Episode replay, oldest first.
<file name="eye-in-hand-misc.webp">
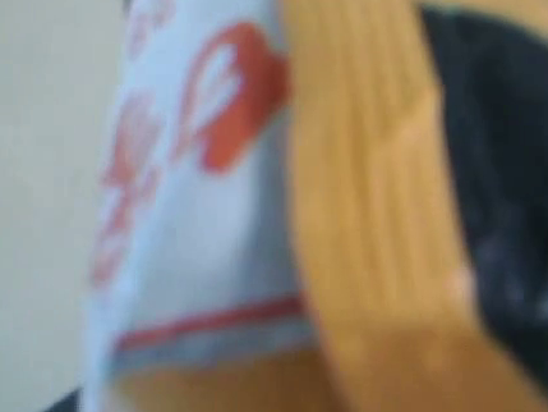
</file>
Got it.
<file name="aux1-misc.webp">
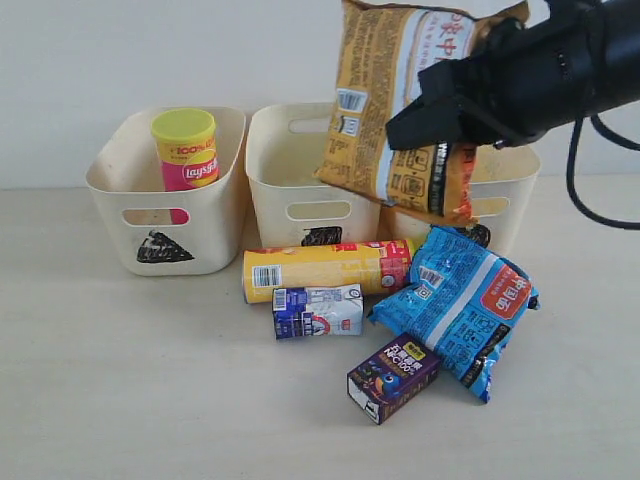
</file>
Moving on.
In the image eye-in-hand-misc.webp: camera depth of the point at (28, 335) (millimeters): 533
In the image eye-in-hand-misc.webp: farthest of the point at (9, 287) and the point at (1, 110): point at (1, 110)
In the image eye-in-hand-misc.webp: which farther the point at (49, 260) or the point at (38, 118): point at (38, 118)
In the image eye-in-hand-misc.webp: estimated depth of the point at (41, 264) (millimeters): 564
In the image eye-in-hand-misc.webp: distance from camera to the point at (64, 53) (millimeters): 699
